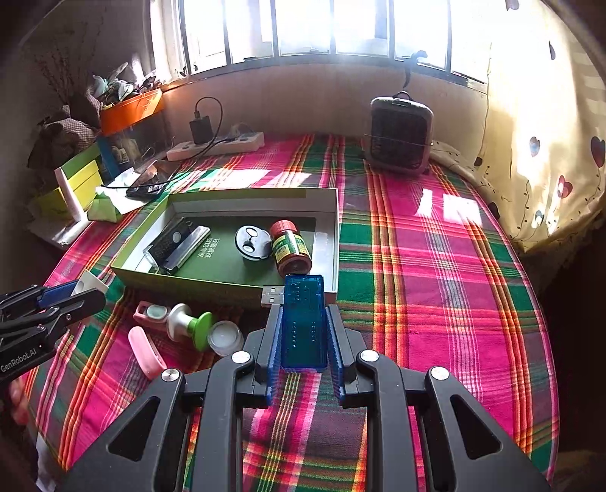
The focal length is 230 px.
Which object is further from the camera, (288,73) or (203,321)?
(288,73)

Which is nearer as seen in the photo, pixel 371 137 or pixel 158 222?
pixel 158 222

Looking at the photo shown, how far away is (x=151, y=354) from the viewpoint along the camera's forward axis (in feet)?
0.481

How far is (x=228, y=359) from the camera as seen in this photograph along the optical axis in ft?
0.241

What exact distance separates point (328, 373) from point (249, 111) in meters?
0.626

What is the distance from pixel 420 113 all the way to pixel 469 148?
0.902 feet

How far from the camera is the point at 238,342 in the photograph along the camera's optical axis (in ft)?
0.533

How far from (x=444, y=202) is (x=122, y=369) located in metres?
0.469

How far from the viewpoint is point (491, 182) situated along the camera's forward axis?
1.321 ft

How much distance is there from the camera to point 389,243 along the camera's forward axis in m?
0.252

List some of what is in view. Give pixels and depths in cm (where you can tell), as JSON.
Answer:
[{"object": "red-capped bottle", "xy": [291, 248], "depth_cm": 20.5}, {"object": "translucent blue USB dongle", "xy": [304, 322], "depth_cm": 11.3}, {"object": "small heater", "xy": [400, 134], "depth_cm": 32.6}, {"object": "round black-and-white disc", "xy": [251, 242], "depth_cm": 23.4}, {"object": "small clear jar", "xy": [226, 337]}]

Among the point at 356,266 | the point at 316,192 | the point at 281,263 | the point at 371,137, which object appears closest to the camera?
the point at 281,263

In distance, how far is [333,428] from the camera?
0.414ft

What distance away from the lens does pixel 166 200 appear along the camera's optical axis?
0.293 m

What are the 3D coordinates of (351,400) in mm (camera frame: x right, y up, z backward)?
(16, -47, -63)

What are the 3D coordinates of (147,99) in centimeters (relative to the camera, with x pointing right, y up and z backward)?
(-43.5, 43.7, -44.2)

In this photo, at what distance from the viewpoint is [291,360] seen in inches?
4.08

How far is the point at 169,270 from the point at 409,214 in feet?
1.004
